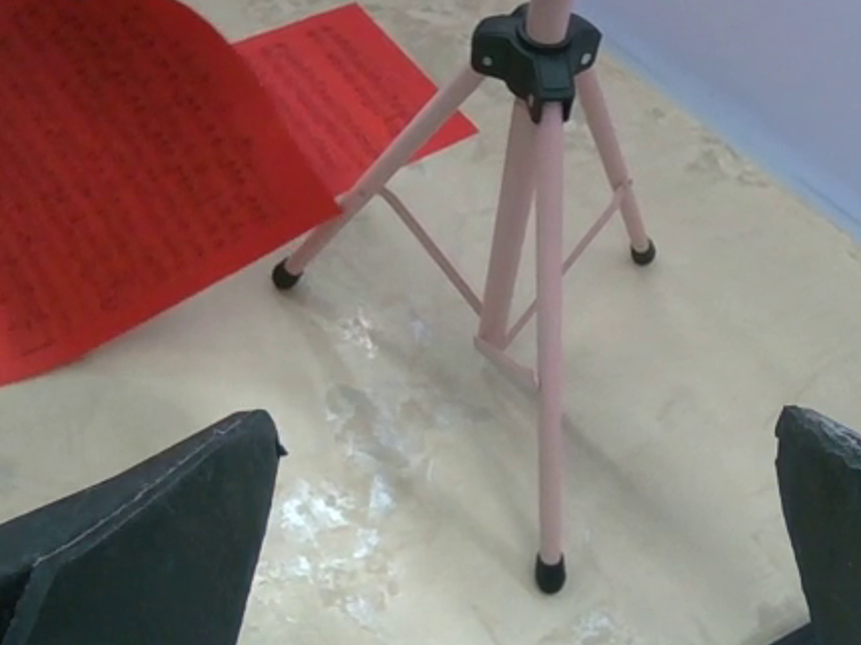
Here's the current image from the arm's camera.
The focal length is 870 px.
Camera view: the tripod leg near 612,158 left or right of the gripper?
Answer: The answer is right.
